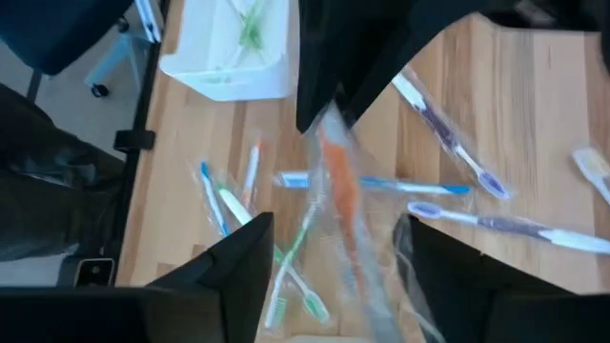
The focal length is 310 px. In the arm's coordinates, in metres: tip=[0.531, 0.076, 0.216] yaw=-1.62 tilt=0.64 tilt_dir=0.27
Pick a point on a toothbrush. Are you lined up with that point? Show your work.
Toothbrush: pixel (566, 238)
Spot straight below the gripper: (334, 225)
Gap right in the picture ≈ 0.179 m
Gap up in the picture ≈ 0.002 m
Picture right, in the arm's axes = (cos(yaw), sin(yaw)) = (cos(-1.62), sin(-1.62)) = (-0.049, -0.999)
Picture up, in the arm's axes = (-sin(yaw), cos(yaw)) = (0.999, -0.049)
Move = gap right × picture right + gap up × picture up = 0.179 × (-0.049, -0.999) + 0.002 × (0.999, -0.049) = (-0.007, -0.179) m
New position = tip + move = (0.531, 0.076) + (-0.007, -0.179) = (0.524, -0.103) m
Length of the move = √((-0.007)² + (-0.179)²) = 0.179 m
Lined up (within 0.02 m)? 0.179 ≥ 0.02, so no
